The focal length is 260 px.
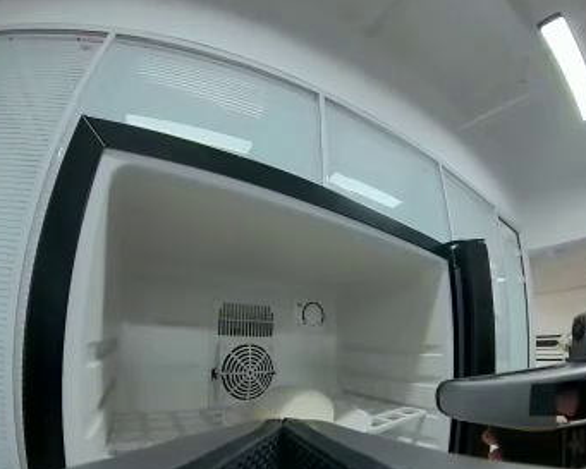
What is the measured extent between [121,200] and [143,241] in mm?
68

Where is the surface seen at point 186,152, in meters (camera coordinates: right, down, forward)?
(-0.065, -0.053, 0.156)

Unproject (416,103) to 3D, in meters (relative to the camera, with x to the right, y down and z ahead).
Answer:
(1.040, -1.147, 2.091)

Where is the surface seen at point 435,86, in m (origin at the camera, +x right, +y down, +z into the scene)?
(1.305, -1.424, 2.206)

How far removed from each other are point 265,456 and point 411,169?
185.1cm

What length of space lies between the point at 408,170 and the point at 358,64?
0.896 meters

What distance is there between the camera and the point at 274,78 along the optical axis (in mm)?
1321

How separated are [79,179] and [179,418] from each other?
0.863ft

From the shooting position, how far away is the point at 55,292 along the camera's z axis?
0.304ft

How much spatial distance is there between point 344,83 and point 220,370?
5.904ft

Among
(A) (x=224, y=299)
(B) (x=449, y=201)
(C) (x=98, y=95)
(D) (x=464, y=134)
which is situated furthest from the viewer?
(D) (x=464, y=134)

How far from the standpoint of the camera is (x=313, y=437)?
76 millimetres

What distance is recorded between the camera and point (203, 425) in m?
0.214

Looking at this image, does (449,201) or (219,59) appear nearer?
(219,59)

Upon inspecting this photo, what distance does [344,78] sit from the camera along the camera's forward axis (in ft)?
5.364

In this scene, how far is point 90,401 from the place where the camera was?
0.099 metres

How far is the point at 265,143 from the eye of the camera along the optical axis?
112.5 cm

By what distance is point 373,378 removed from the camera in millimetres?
334

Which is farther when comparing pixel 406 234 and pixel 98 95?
pixel 98 95

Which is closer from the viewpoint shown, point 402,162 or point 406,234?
point 406,234

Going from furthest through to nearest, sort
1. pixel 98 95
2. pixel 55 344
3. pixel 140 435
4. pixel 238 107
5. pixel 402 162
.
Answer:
1. pixel 402 162
2. pixel 238 107
3. pixel 98 95
4. pixel 140 435
5. pixel 55 344

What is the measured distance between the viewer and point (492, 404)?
105 mm

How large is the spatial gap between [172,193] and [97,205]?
1.94 inches
